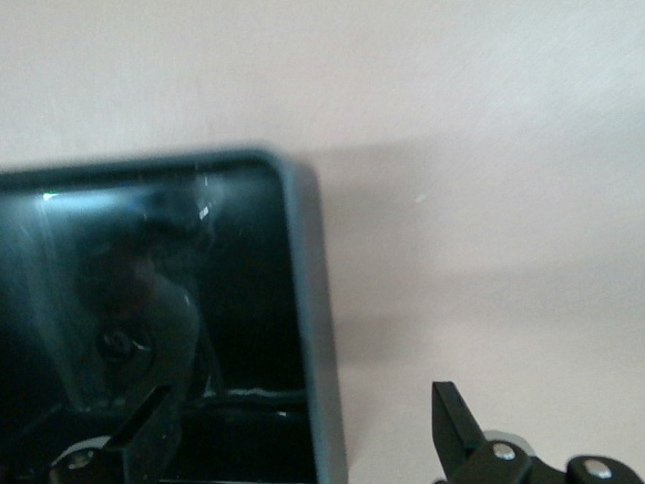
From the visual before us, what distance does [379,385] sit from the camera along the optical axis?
27.2 centimetres

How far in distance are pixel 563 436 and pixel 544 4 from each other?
0.812ft

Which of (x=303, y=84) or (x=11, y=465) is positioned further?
(x=11, y=465)

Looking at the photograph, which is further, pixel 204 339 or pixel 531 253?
pixel 204 339

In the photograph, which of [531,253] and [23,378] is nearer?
[531,253]

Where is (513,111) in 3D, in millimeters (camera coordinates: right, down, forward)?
(102, -70, 224)

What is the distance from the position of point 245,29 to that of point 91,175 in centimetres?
12.5

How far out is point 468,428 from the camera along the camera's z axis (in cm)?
11.6

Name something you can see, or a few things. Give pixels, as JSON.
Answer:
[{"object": "box wall", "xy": [310, 300]}]

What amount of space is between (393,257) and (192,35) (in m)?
0.172

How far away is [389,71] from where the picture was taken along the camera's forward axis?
0.754ft

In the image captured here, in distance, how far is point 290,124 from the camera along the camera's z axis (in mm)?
245

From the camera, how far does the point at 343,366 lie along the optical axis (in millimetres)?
272

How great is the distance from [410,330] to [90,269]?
0.669ft

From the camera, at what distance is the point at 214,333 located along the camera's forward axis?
270mm

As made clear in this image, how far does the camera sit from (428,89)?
0.228 meters

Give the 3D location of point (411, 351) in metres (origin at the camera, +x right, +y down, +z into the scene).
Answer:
(0.055, 0.068, 0.263)

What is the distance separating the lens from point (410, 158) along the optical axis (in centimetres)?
23.8
